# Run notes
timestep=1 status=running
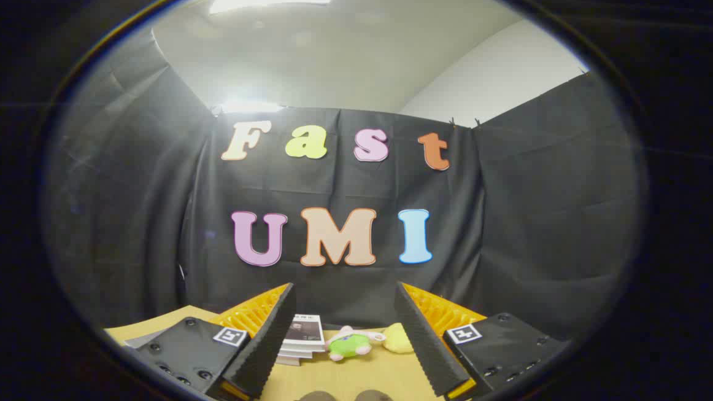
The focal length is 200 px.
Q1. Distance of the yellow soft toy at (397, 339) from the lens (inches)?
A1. around 20.1 in

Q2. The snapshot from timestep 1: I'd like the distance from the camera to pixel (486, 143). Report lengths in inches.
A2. around 46.6 in

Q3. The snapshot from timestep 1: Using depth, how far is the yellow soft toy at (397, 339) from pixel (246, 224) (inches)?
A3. around 36.4 in

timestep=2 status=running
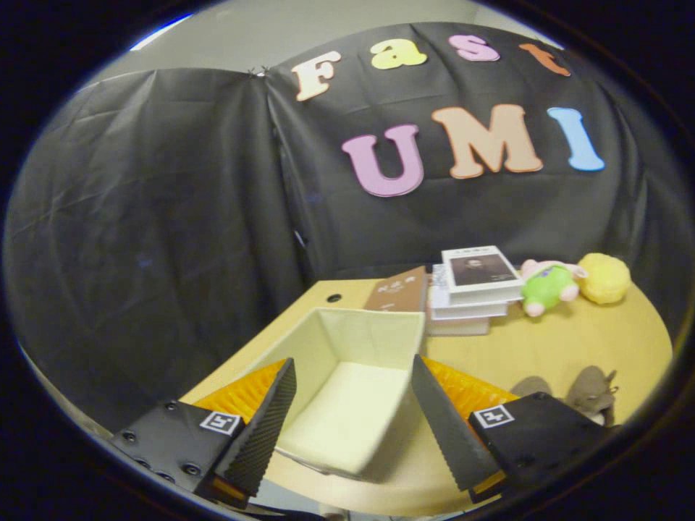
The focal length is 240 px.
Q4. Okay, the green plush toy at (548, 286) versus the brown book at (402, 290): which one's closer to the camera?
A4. the green plush toy

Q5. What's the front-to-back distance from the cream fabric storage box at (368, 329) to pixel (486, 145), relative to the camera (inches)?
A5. around 10.9 in

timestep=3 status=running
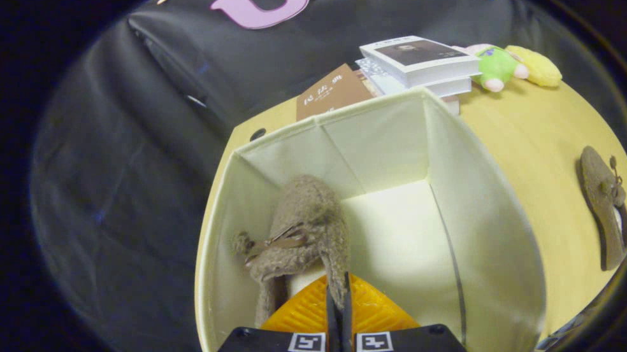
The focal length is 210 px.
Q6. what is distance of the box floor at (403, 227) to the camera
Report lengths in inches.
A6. around 9.4 in

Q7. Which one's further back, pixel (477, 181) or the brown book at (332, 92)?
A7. the brown book at (332, 92)

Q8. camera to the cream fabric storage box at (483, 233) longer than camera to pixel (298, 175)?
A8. no

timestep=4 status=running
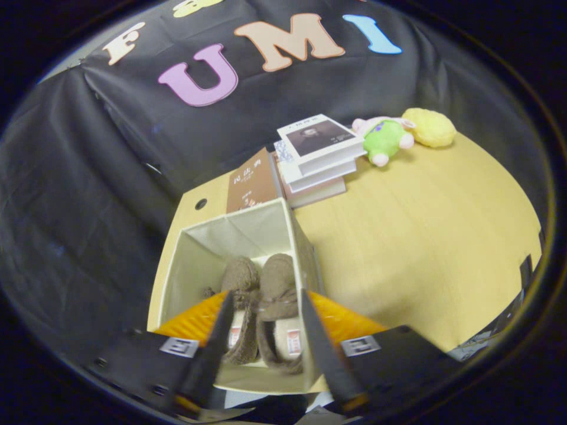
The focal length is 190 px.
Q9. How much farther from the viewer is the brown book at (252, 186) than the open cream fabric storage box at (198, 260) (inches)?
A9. around 7.5 in

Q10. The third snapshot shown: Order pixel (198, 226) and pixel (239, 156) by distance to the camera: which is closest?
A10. pixel (239, 156)

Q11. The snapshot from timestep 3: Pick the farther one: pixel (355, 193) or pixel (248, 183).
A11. pixel (355, 193)

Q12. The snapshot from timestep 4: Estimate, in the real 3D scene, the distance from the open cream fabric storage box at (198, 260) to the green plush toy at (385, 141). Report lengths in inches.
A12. around 20.0 in

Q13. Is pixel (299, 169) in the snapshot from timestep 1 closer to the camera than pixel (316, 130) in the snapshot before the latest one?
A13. no

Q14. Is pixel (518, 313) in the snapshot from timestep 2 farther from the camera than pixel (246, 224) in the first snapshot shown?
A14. no

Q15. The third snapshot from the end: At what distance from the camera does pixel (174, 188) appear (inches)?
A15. around 24.1 in

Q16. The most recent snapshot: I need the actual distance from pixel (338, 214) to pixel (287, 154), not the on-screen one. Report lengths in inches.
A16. around 9.5 in

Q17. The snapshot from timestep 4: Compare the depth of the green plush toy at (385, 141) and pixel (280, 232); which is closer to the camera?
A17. pixel (280, 232)

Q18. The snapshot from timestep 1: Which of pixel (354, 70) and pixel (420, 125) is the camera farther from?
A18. pixel (354, 70)

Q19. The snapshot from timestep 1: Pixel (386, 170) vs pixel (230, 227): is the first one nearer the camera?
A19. no

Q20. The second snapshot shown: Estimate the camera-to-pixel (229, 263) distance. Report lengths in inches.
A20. around 30.2 in

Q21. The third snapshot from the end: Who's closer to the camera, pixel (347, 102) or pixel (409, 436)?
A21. pixel (409, 436)

